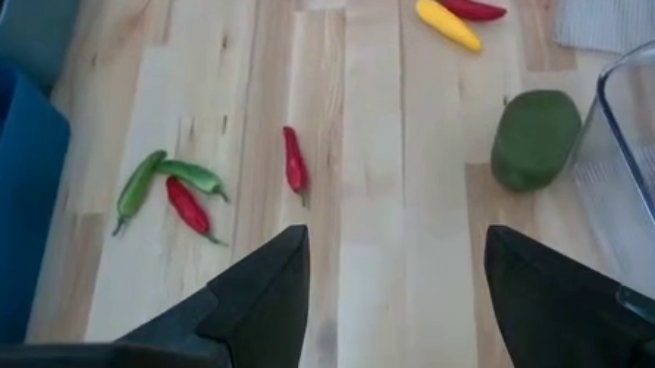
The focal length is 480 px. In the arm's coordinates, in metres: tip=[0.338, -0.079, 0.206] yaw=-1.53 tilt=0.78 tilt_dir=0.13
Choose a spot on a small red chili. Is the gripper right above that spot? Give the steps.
Small red chili: at (475, 10)
Going straight down, the gripper lands at: (400, 336)
Offset right in the image ≈ 0.068 m
Offset up in the image ≈ 0.240 m
Image right, in the arm's axes = (cos(yaw), sin(yaw)) = (cos(-1.53), sin(-1.53)) = (0.041, -0.999)
Image up, in the arm's axes = (-sin(yaw), cos(yaw)) = (0.999, 0.041)
Move = offset right × image right + offset up × image up = 0.068 × (0.041, -0.999) + 0.240 × (0.999, 0.041) = (0.243, -0.058) m
Target = tip + move = (0.338, -0.079) + (0.243, -0.058) = (0.581, -0.137) m
Length of the move = √(0.243² + (-0.058)²) = 0.250 m
Lined up (within 0.02 m)? 0.250 ≥ 0.02, so no
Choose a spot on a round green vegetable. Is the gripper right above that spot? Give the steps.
Round green vegetable: at (541, 123)
Going straight down, the gripper lands at: (400, 336)
Offset right in the image ≈ 0.093 m
Offset up in the image ≈ 0.121 m
Image right, in the arm's axes = (cos(yaw), sin(yaw)) = (cos(-1.53), sin(-1.53)) = (0.041, -0.999)
Image up, in the arm's axes = (-sin(yaw), cos(yaw)) = (0.999, 0.041)
Move = offset right × image right + offset up × image up = 0.093 × (0.041, -0.999) + 0.121 × (0.999, 0.041) = (0.125, -0.088) m
Target = tip + move = (0.338, -0.079) + (0.125, -0.088) = (0.463, -0.167) m
Length of the move = √(0.125² + (-0.088)²) = 0.153 m
Lined up (within 0.02 m)? 0.153 ≥ 0.02, so no
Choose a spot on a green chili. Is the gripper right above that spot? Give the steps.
Green chili: at (135, 189)
Going straight down, the gripper lands at: (400, 336)
Offset right in the image ≈ -0.192 m
Offset up in the image ≈ 0.103 m
Image right, in the arm's axes = (cos(yaw), sin(yaw)) = (cos(-1.53), sin(-1.53)) = (0.041, -0.999)
Image up, in the arm's axes = (-sin(yaw), cos(yaw)) = (0.999, 0.041)
Move = offset right × image right + offset up × image up = -0.192 × (0.041, -0.999) + 0.103 × (0.999, 0.041) = (0.095, 0.196) m
Target = tip + move = (0.338, -0.079) + (0.095, 0.196) = (0.433, 0.117) m
Length of the move = √(0.095² + 0.196²) = 0.218 m
Lined up (within 0.02 m)? 0.218 ≥ 0.02, so no
